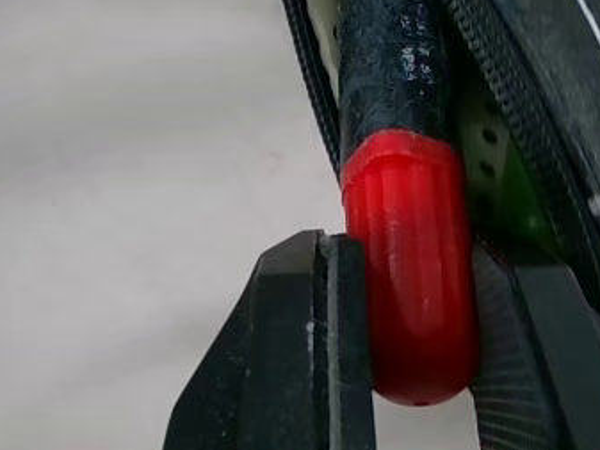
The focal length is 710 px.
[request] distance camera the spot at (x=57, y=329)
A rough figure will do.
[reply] 18 centimeters
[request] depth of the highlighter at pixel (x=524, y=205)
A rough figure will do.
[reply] 10 centimeters
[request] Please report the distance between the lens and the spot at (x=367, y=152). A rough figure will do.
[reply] 10 centimeters
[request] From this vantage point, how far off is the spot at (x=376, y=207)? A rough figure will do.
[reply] 9 centimeters
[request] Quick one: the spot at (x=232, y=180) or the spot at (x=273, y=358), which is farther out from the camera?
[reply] The spot at (x=232, y=180)
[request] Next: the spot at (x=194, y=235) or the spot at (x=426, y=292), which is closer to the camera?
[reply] The spot at (x=426, y=292)
